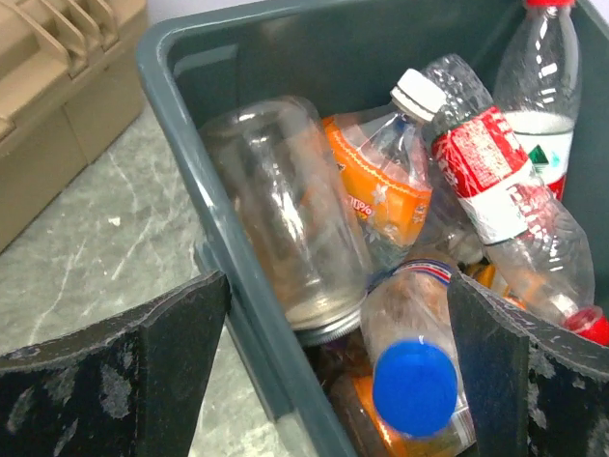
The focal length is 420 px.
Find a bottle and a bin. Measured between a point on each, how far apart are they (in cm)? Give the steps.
Bottle: pixel (532, 234), depth ≈ 26.5 cm
Bin: pixel (324, 49), depth ≈ 22.8 cm
Difference in the image plane ≈ 16.5 cm
Depth difference = 26.5 − 22.8 = 3.7 cm
Total distance = √(difference in the image plane² + depth difference²) = √(16.5² + 3.7²) = 16.9 cm
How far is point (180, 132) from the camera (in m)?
0.161
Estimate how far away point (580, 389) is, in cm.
6.3
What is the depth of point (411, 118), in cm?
25.5
